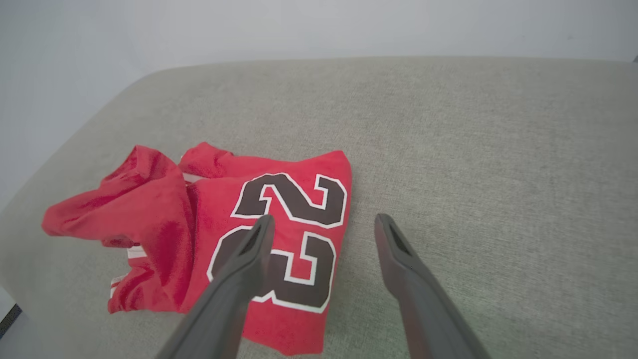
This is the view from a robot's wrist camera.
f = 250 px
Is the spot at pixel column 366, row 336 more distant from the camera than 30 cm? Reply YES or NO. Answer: NO
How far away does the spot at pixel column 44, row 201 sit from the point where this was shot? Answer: 37.0 cm
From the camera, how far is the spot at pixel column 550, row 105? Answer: 22.7 cm
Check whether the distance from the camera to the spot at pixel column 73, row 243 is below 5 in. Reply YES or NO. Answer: NO
